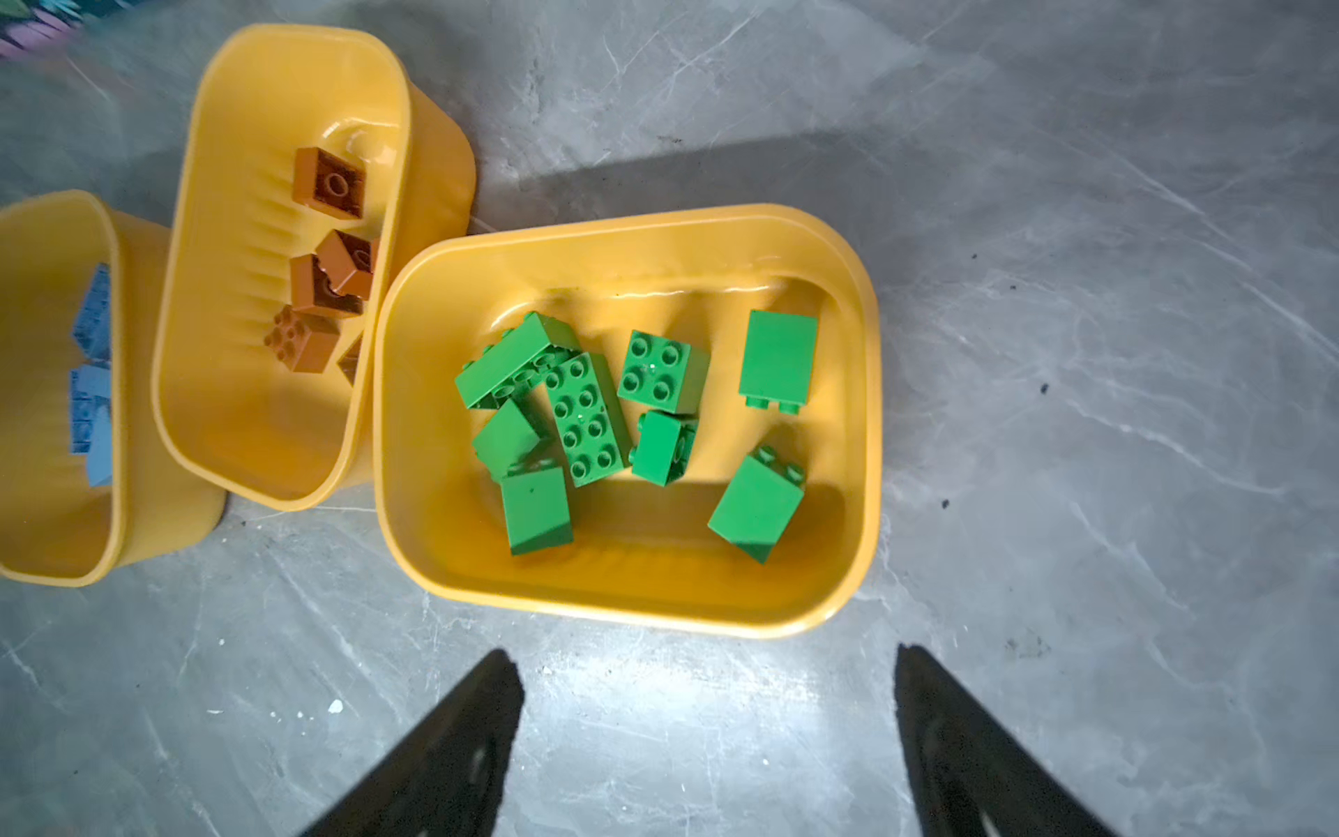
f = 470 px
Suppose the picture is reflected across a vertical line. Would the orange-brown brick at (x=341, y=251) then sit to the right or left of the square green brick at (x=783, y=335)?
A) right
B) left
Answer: A
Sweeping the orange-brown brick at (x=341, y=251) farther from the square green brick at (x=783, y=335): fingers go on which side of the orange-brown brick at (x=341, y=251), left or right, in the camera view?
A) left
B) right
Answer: B
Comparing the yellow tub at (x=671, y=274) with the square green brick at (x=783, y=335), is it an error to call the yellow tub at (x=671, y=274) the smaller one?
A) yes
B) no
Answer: A
